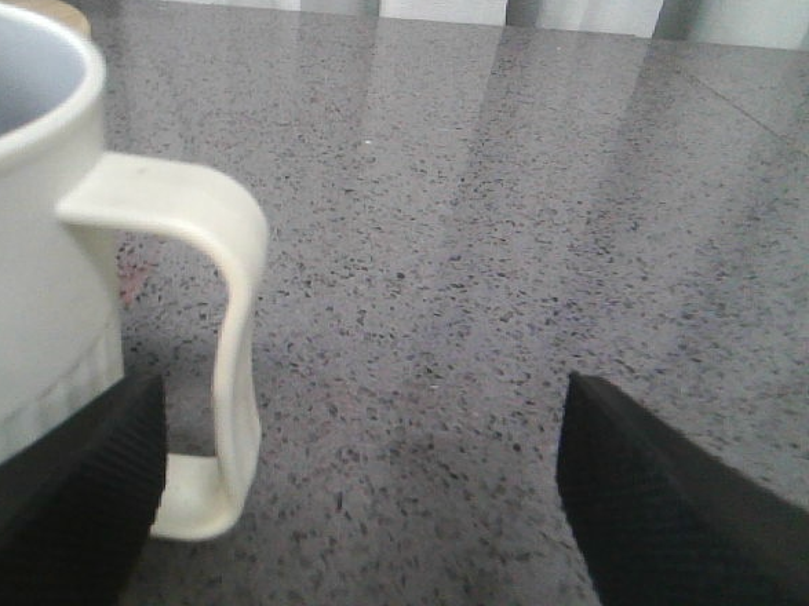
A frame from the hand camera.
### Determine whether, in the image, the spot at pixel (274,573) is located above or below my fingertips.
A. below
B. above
A

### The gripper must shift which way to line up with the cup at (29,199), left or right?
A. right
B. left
B

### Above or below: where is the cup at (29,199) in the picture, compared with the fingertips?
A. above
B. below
A

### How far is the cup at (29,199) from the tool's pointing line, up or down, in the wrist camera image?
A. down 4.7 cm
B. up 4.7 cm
B

